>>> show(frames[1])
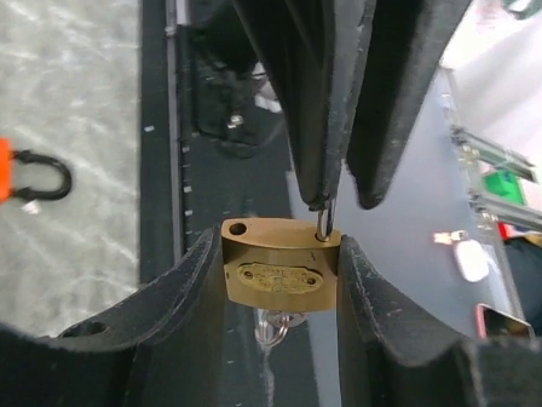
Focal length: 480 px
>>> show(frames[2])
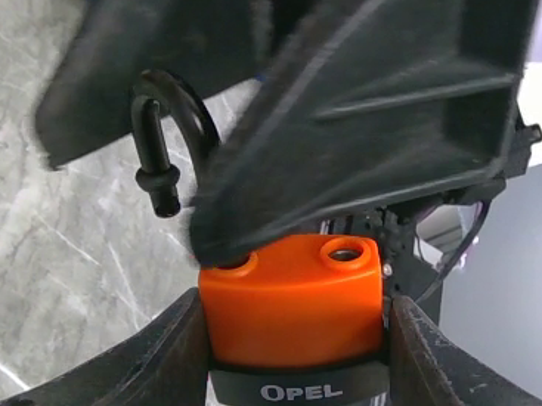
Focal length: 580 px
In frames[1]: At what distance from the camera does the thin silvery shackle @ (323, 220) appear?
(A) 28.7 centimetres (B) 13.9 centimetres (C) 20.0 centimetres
(B)
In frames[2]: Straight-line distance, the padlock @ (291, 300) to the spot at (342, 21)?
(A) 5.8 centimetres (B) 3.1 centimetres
(A)
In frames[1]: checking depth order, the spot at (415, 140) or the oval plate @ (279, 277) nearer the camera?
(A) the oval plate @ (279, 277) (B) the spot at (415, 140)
(A)
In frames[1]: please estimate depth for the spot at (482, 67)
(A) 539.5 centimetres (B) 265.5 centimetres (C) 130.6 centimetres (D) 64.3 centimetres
(C)
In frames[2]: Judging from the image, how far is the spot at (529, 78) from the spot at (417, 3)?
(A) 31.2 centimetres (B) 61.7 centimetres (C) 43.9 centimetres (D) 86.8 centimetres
(A)
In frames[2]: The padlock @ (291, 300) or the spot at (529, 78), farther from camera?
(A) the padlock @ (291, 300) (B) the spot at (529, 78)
(B)
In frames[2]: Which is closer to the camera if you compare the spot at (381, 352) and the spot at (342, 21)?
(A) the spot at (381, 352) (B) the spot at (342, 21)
(B)
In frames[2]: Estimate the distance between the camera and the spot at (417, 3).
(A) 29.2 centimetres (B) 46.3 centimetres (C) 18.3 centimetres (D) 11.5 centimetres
(D)
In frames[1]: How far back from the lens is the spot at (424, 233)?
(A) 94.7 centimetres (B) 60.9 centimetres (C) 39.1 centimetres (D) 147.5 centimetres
(B)
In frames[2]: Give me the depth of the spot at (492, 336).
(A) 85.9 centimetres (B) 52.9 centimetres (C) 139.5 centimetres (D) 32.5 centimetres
(B)
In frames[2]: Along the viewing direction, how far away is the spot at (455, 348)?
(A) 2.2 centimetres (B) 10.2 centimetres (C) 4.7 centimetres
(B)
